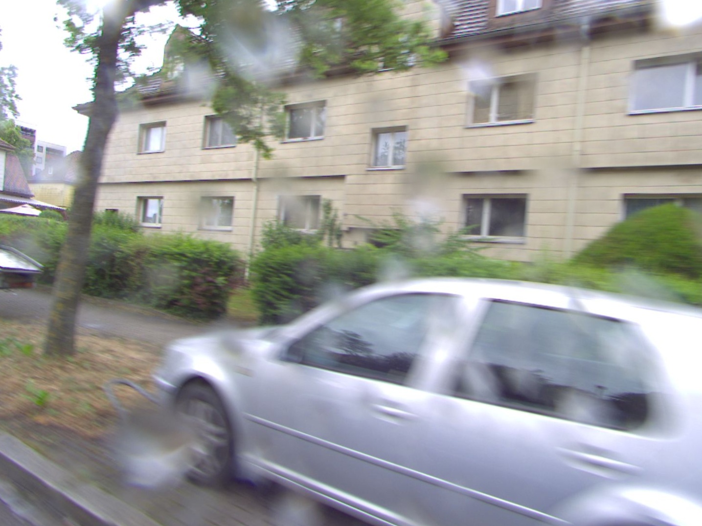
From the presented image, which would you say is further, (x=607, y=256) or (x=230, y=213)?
(x=230, y=213)

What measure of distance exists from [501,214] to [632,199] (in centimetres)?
590

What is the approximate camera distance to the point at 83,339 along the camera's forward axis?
6.80m

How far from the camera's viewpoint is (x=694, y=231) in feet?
19.6

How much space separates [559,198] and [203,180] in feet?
38.6

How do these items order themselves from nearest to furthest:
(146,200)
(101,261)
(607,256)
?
(607,256) < (101,261) < (146,200)

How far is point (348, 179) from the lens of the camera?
13534 mm

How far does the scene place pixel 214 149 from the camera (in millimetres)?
16833

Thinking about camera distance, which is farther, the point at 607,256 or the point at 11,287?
the point at 11,287

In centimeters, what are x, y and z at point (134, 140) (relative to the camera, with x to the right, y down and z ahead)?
(-818, -446, 1945)

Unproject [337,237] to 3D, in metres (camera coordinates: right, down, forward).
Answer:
(-0.34, -0.68, 13.75)

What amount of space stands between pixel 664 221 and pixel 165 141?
16.9m

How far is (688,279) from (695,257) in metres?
0.29

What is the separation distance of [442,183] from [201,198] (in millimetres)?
9081

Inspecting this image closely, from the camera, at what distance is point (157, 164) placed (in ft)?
60.7

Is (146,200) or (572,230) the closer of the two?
(572,230)

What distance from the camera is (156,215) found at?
19361 millimetres

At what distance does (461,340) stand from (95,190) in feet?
16.4

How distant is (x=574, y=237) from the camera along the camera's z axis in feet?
33.2

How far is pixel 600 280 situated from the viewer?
220 inches

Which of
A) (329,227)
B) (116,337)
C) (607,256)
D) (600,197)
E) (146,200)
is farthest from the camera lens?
(146,200)

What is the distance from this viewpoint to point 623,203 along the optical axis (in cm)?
983

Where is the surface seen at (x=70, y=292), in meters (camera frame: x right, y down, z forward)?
(-3.03, 0.31, 5.53)
